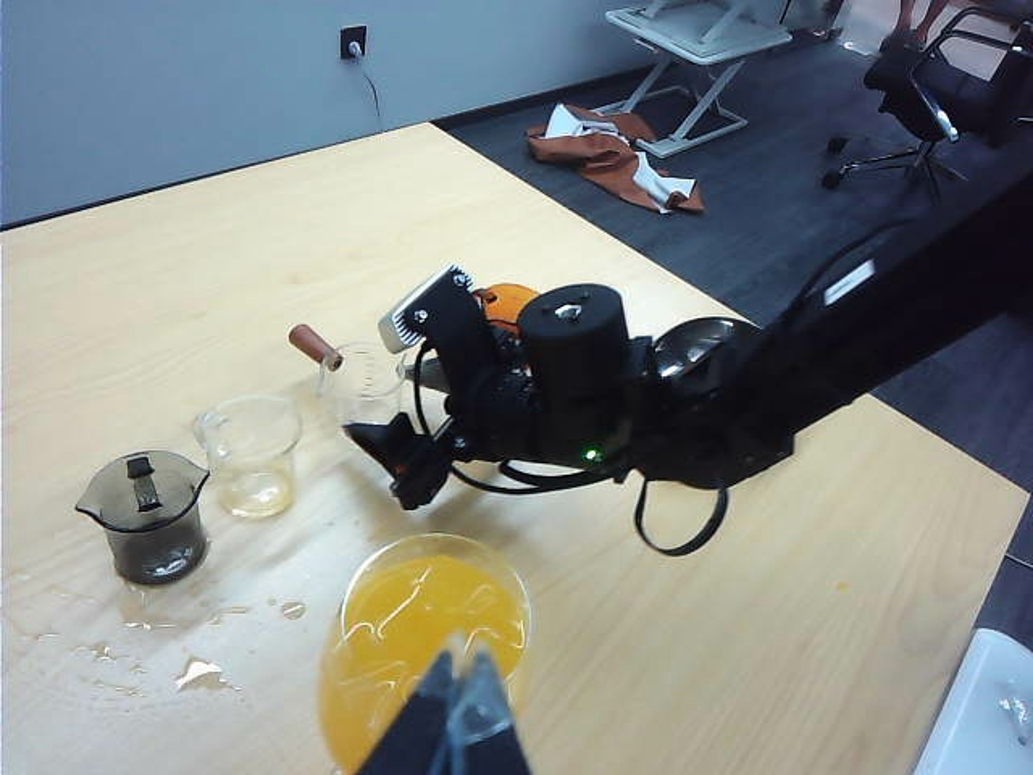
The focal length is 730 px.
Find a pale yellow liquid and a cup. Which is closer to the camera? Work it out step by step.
Pale yellow liquid: pixel (404, 609), depth ≈ 26.8 cm
Cup: pixel (249, 435), depth ≈ 53.9 cm
Compare the depths: 26.8 < 53.9
Answer: pale yellow liquid
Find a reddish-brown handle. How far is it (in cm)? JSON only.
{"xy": [302, 338], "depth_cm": 56.5}
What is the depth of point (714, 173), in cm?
299.5
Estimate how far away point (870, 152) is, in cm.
345.8
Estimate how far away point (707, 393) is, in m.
0.374
